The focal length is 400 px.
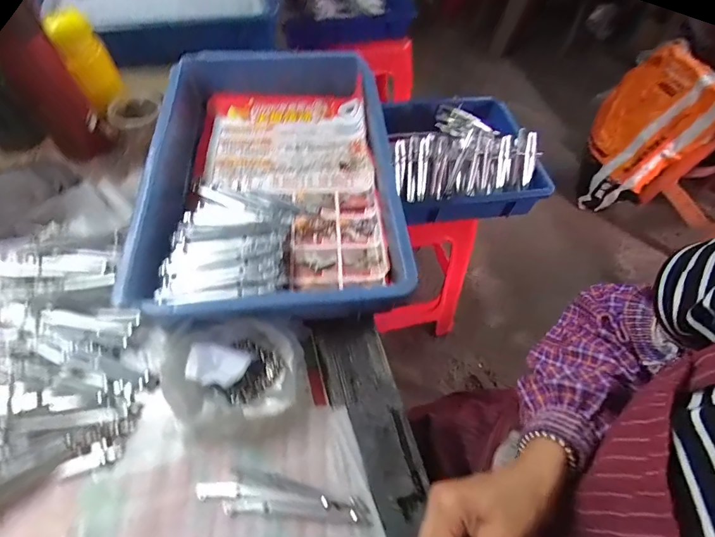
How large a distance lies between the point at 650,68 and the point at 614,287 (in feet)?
3.51

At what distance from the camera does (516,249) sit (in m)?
1.25

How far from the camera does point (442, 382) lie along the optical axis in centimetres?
103.0

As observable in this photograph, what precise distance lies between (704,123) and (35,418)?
1.67 m

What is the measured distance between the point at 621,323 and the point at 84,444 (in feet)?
1.65

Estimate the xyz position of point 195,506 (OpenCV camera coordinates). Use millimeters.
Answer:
(-142, 208, 347)

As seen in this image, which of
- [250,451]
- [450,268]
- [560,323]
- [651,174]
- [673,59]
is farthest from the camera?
[651,174]

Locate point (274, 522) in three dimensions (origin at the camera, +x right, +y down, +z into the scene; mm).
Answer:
(-72, 220, 344)

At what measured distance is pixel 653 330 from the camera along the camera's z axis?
1.142ft

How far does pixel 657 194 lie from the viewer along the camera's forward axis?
53.63 inches

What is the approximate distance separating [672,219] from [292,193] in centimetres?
146.8

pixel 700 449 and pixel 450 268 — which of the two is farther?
pixel 450 268

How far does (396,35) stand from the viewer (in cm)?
106.0

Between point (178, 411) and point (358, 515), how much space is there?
0.613 feet

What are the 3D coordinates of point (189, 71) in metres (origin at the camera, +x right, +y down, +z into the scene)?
(-0.245, -0.288, 0.579)

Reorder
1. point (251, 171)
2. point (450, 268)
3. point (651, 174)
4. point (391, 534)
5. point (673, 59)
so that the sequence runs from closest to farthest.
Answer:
point (391, 534)
point (251, 171)
point (450, 268)
point (673, 59)
point (651, 174)

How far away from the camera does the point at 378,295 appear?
1.269 ft

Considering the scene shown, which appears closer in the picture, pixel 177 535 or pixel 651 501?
pixel 651 501

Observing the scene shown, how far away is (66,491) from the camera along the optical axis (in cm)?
34.6

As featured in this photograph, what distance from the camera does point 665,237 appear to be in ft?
4.67

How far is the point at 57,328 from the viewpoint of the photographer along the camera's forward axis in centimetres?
39.9

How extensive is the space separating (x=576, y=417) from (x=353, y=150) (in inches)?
17.50

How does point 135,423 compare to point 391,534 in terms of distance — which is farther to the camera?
point 135,423
